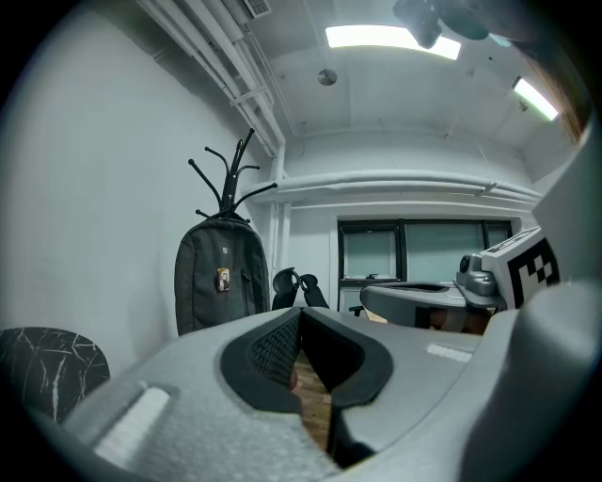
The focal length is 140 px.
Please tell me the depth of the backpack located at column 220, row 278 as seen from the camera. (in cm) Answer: The backpack located at column 220, row 278 sits about 39.5 centimeters away.
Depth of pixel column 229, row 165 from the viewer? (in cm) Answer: 142.7 centimeters from the camera.
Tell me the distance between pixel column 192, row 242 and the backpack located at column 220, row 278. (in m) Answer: The distance is about 0.143 meters.
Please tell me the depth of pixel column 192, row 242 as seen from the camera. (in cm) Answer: Looks like 37.9 centimeters.
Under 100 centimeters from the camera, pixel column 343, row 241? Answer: No.
